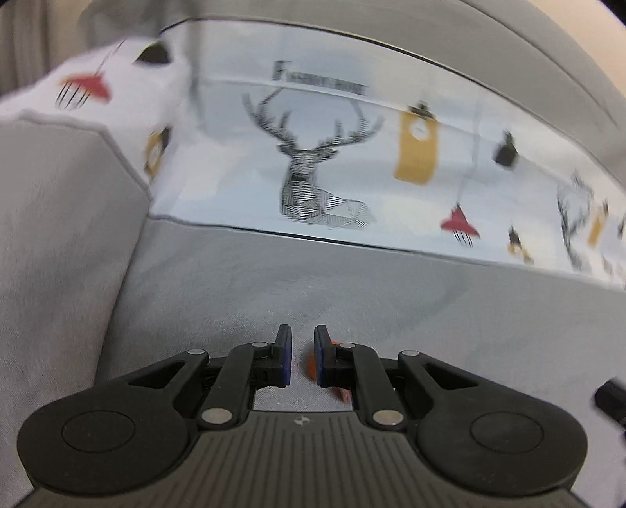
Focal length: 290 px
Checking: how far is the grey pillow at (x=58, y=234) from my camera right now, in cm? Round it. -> 15 cm
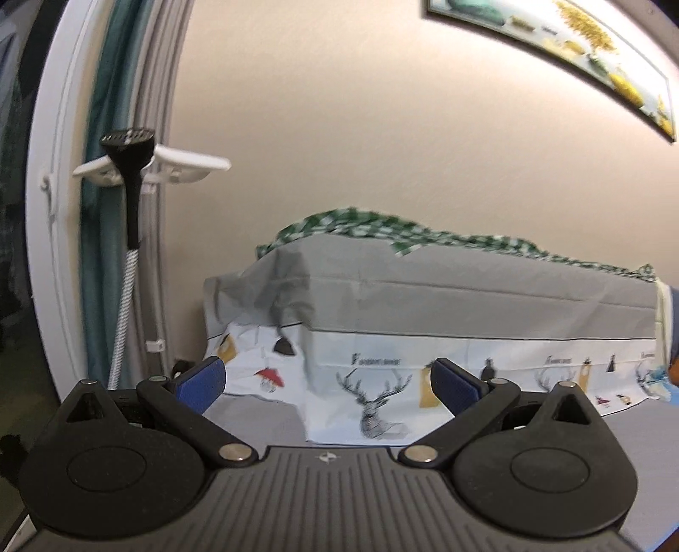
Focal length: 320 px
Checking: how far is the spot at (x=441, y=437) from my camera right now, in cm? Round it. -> 7 cm
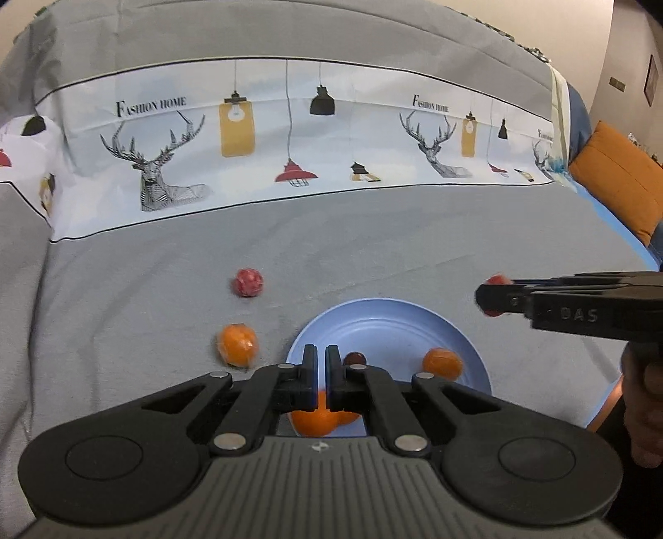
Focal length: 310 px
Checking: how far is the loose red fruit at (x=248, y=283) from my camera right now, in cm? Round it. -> 33 cm
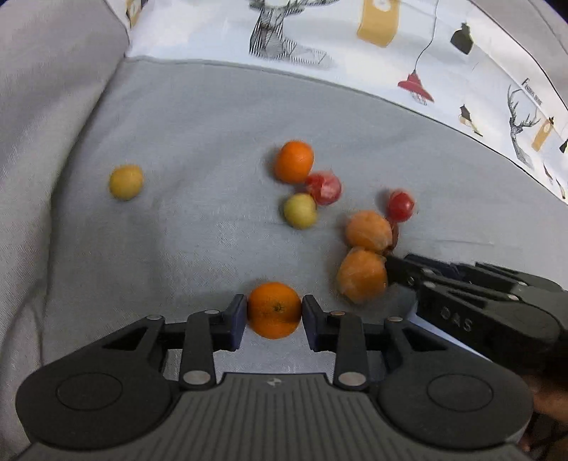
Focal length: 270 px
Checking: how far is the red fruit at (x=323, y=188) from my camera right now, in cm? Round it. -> 21 cm
